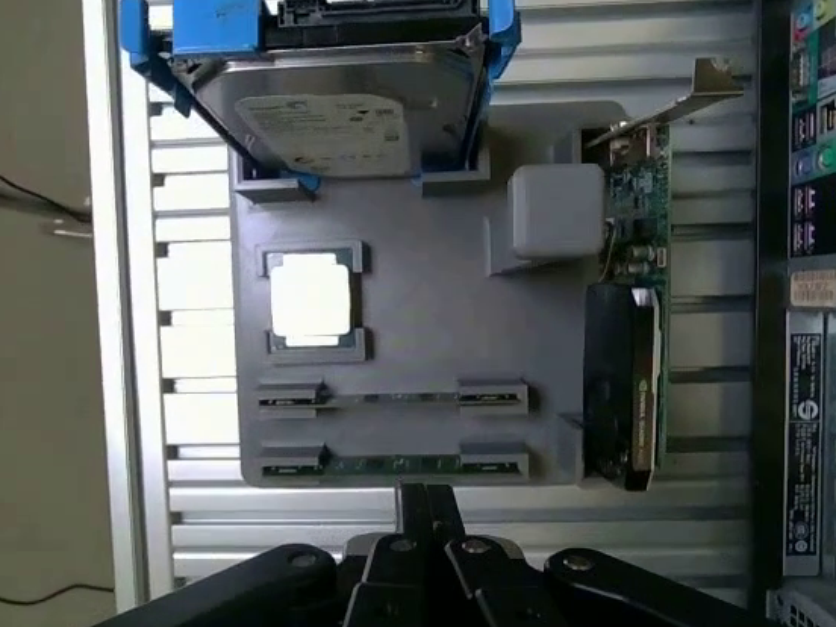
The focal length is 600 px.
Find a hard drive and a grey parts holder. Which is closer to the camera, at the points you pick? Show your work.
Hard drive: pixel (333, 121), depth ≈ 23.3 cm
Grey parts holder: pixel (411, 318), depth ≈ 33.0 cm
Compare the depths: 23.3 < 33.0
Answer: hard drive
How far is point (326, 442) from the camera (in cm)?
33.8
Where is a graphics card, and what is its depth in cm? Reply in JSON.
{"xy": [632, 377], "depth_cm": 25.3}
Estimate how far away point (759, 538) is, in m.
0.322
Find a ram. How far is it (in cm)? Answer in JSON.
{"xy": [396, 464], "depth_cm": 32.4}
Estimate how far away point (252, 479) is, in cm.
34.5
